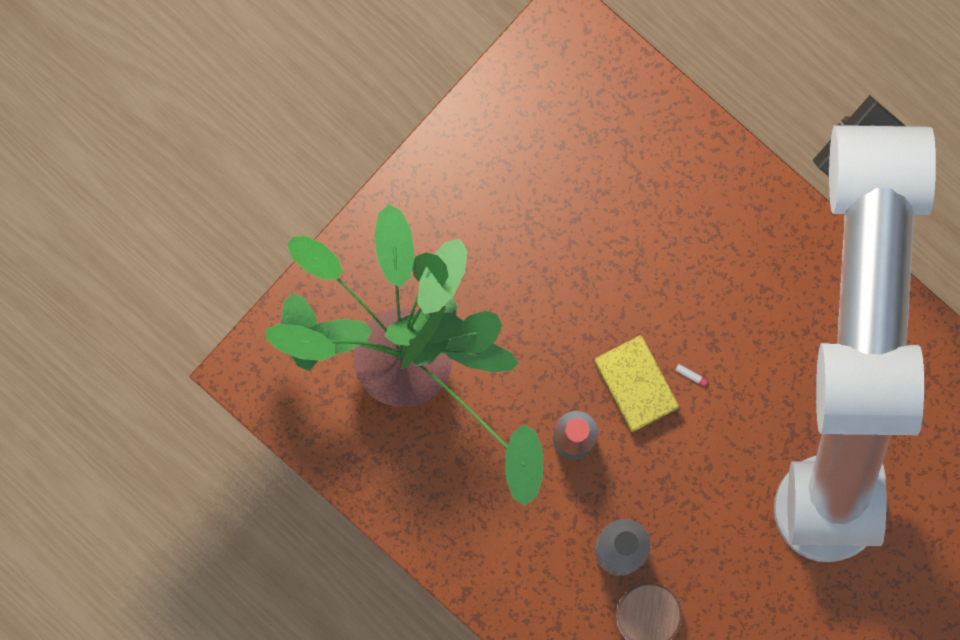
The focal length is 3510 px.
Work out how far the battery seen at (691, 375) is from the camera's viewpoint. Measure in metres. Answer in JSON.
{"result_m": 4.59}
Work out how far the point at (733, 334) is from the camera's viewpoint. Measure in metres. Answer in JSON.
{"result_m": 4.61}
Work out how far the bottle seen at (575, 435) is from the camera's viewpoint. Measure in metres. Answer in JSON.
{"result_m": 4.45}
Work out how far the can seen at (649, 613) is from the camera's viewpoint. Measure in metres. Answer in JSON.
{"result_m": 4.53}
